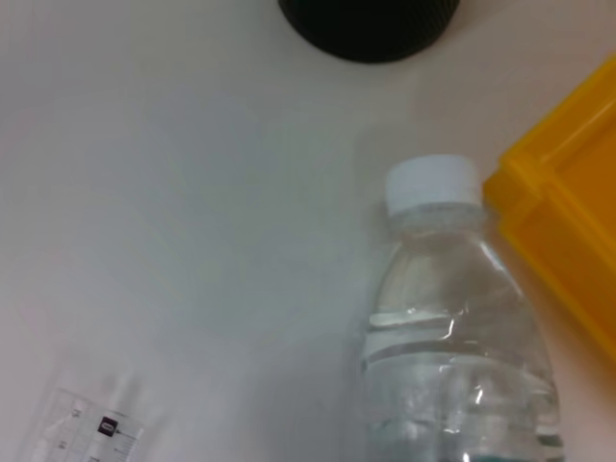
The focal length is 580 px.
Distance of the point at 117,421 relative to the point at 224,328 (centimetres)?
approximately 4.5 centimetres
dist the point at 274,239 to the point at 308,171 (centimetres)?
approximately 3.0 centimetres
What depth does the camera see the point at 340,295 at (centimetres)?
approximately 21.4 centimetres
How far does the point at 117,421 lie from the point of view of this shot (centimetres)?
approximately 18.7 centimetres
